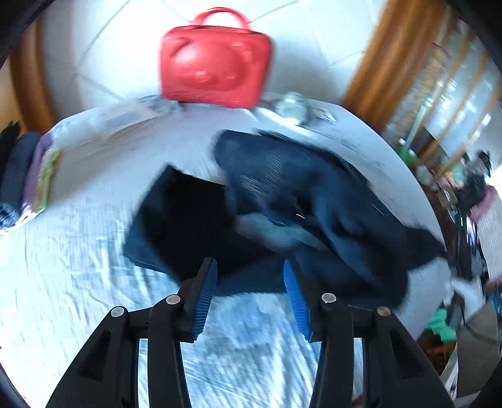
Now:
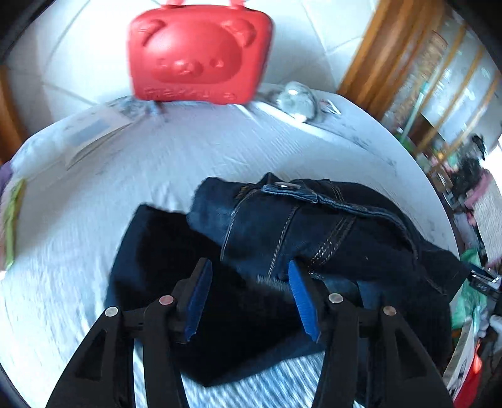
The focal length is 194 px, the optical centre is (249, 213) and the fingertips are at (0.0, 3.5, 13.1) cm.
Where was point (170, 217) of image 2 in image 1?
[186, 177]
